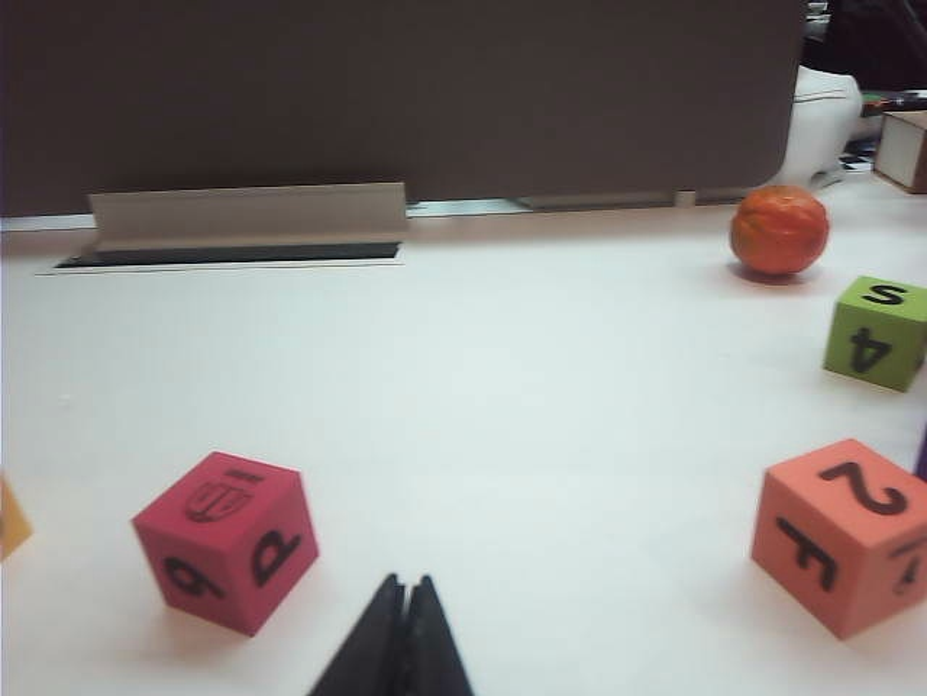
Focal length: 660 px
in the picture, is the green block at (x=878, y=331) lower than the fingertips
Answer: no
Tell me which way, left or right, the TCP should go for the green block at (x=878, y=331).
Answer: right
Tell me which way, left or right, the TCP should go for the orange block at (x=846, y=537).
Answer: right
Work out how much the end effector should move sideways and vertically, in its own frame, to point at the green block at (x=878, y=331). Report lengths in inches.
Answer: right: 9.9 in and down: 4.8 in
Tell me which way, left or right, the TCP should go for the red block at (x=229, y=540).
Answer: left
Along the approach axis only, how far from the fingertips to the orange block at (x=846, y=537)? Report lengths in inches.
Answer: ~4.5 in
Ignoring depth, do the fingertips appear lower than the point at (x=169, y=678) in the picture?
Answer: no
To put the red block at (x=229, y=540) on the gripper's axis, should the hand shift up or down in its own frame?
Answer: down
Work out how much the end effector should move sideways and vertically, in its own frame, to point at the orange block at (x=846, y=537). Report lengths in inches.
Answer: right: 5.8 in and down: 4.3 in
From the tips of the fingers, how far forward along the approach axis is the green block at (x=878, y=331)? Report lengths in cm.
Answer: ~29.3 cm
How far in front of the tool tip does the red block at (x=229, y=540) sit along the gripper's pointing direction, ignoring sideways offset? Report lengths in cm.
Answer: ~11.9 cm
